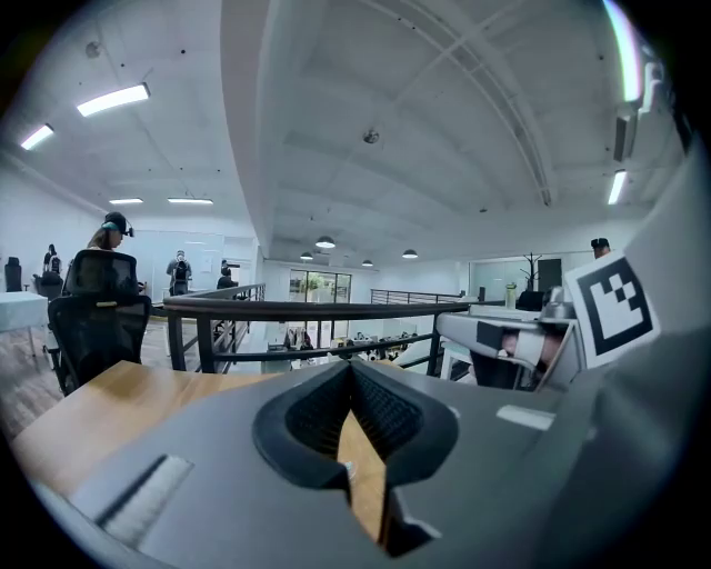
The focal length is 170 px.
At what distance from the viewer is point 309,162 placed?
3191 millimetres

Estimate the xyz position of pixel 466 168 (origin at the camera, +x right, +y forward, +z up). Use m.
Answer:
(2.467, 2.846, 2.501)

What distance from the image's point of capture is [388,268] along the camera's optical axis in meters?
7.699

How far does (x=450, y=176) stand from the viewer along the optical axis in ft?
10.588

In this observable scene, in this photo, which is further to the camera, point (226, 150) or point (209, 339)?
point (226, 150)

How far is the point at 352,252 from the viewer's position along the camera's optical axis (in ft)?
24.755

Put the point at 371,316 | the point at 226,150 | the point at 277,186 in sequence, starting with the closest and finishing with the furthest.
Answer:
1. the point at 371,316
2. the point at 226,150
3. the point at 277,186

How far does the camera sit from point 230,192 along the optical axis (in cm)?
405.2

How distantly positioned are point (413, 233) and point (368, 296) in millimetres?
3510

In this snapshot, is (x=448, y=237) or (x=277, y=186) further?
(x=448, y=237)

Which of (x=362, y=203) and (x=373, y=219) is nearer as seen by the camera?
(x=362, y=203)

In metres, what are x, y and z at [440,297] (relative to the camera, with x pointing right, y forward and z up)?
(3.404, 6.116, -0.601)

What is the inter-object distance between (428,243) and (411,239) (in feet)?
2.582

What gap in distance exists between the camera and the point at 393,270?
24.571 ft

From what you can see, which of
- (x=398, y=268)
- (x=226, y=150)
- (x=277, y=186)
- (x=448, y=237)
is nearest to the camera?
(x=226, y=150)

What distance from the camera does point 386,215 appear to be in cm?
551.4

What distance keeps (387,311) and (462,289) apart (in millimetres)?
6303

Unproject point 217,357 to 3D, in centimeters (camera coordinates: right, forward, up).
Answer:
(-59.7, 57.6, -33.1)

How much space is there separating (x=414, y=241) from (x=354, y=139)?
16.323ft

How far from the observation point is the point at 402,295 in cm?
700.4

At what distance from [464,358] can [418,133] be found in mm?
3396

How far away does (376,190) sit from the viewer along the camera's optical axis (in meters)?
4.210

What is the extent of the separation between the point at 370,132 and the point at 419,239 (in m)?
5.561
